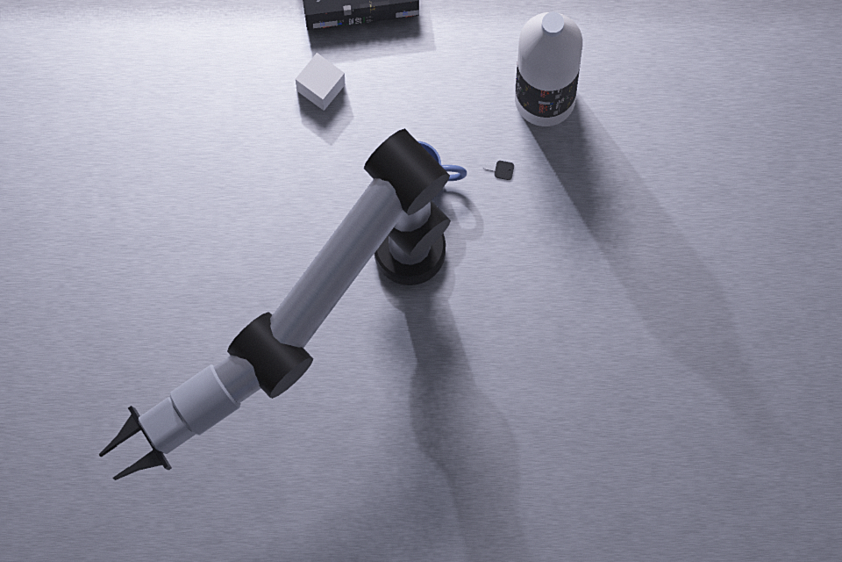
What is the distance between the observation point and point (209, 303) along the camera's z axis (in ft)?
15.87

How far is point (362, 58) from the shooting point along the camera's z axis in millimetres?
4939

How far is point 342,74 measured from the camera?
487.9cm

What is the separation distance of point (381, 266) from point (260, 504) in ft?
1.24

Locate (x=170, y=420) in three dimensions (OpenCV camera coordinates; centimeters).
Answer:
(-32.9, 18.3, 449.5)

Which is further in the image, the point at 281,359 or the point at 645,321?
the point at 645,321

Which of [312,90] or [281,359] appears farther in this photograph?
[312,90]

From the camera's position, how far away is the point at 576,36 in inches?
184.34

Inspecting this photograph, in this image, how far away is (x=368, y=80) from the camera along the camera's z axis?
4.93 metres

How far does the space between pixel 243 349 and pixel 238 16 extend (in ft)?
2.20

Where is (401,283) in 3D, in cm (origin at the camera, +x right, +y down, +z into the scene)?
(-2.8, 0.3, 483.6)

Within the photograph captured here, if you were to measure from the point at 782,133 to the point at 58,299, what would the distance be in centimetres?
106.2

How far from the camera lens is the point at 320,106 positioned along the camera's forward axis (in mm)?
4910

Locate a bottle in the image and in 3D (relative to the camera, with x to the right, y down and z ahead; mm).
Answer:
(547,68), at (174, -290, 4682)

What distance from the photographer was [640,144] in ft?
16.08

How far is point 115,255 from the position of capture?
485.7 centimetres

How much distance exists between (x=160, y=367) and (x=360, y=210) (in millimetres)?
490
